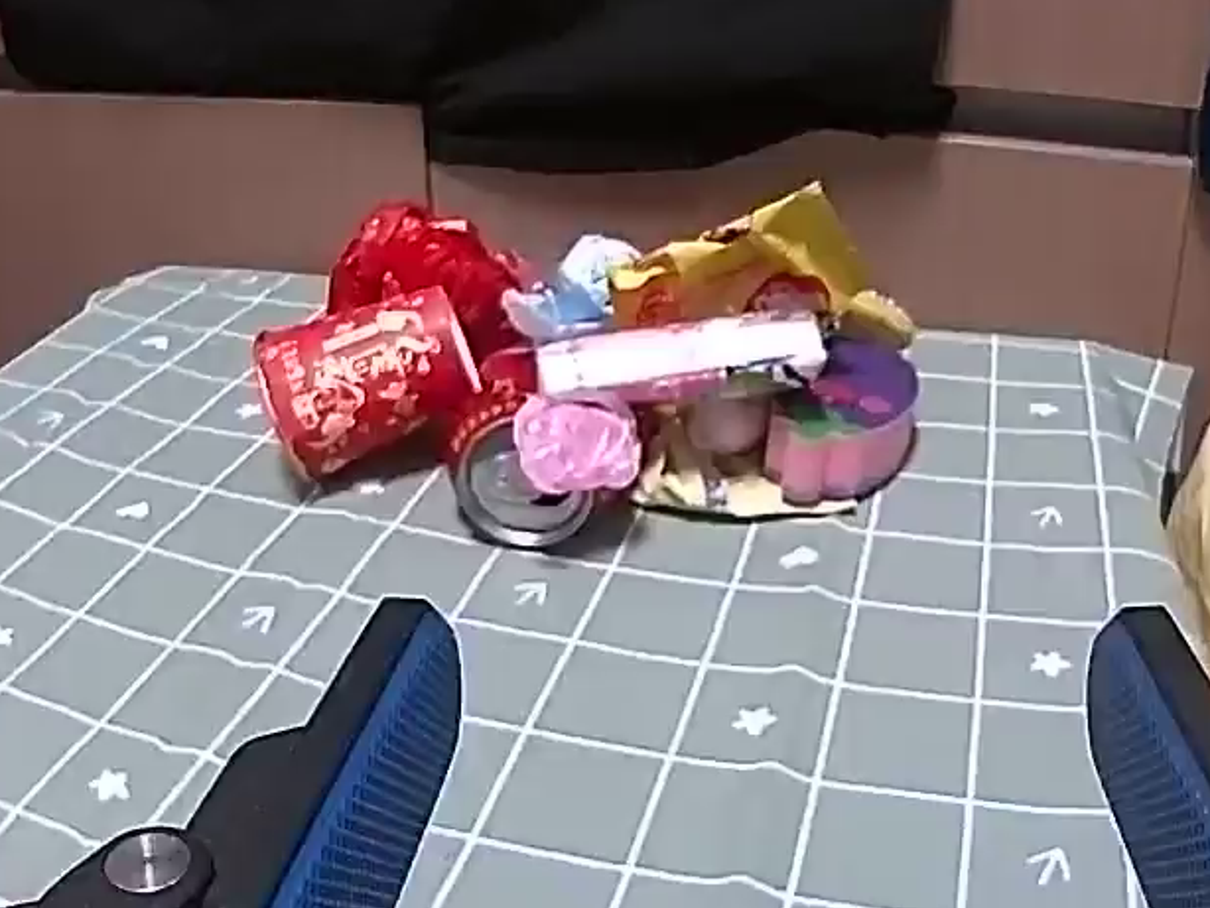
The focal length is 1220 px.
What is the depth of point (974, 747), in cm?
36.9
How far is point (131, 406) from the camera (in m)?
0.546
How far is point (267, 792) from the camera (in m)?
0.083
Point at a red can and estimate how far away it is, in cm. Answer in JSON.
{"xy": [363, 379], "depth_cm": 47.3}
